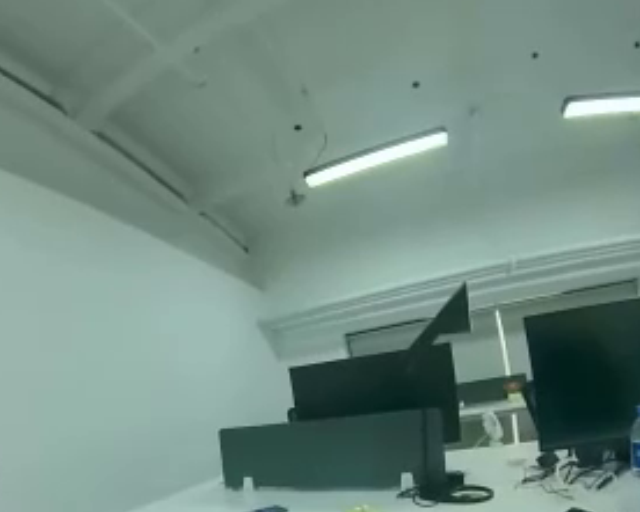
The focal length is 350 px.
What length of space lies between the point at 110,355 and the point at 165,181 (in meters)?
2.098

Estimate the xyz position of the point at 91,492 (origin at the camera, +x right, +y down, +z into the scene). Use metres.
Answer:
(-1.146, 1.161, 1.240)

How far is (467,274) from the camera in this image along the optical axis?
363.4 centimetres

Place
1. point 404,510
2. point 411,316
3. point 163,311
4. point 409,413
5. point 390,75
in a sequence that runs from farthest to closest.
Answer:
point 411,316, point 390,75, point 163,311, point 409,413, point 404,510

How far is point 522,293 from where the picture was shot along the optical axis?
3627 mm

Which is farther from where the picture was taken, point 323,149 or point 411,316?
point 411,316

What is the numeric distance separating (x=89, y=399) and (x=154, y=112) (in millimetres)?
2453

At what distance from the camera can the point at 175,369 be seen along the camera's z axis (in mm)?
2310

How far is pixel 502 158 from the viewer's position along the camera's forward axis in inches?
155.75

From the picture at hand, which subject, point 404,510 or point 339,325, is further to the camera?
point 339,325

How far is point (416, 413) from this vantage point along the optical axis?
1.030 meters

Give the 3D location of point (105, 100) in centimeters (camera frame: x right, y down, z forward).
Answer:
(-148.1, -126.8, 237.0)

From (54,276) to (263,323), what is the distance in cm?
268.9

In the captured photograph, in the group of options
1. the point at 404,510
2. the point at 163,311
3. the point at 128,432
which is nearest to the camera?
the point at 404,510

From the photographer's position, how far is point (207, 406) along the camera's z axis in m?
2.495

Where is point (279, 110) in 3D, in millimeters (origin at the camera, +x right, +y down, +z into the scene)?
(-310, -1291, 3193)

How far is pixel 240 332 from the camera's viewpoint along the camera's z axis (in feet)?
11.451

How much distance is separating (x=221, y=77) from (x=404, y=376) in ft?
8.619

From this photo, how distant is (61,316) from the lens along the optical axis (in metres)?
1.578

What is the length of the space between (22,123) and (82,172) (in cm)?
56.5

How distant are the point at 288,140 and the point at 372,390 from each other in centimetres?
281.5

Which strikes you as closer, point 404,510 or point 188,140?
point 404,510

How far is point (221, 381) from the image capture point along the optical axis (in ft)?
9.304
